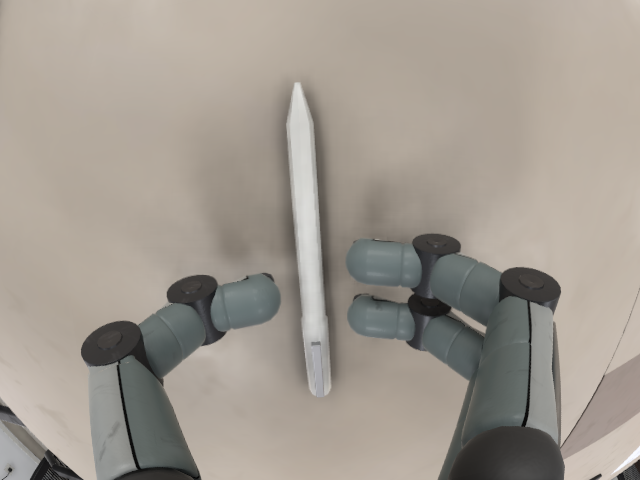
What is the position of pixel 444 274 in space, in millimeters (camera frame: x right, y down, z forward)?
(36, 10, 87)

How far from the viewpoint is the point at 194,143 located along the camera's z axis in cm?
10.8

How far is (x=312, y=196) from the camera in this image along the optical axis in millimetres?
109

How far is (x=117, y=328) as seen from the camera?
0.078 metres

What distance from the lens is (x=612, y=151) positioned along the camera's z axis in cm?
11.1

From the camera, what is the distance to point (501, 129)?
109 millimetres

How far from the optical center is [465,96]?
0.341ft

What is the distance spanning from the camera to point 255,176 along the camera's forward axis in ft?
0.375

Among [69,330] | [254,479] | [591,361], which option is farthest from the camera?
[254,479]

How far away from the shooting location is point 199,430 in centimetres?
17.8

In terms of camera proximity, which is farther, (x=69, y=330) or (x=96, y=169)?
(x=69, y=330)

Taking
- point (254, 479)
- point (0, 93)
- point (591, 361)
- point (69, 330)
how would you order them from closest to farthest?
point (0, 93)
point (69, 330)
point (591, 361)
point (254, 479)

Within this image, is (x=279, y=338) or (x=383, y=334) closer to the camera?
(x=383, y=334)

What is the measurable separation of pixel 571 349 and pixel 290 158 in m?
0.219

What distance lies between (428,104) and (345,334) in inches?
4.15

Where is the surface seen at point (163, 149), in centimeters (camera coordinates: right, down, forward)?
(-5.9, -3.4, 10.8)

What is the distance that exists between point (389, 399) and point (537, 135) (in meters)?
0.158

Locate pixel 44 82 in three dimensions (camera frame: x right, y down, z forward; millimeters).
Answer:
(-121, -69, 91)

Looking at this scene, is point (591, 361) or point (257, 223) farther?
point (591, 361)

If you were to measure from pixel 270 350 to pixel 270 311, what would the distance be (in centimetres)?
5.4

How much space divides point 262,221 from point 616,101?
183 mm

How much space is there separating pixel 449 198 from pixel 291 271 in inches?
2.78

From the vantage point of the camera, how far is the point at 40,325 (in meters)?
0.143
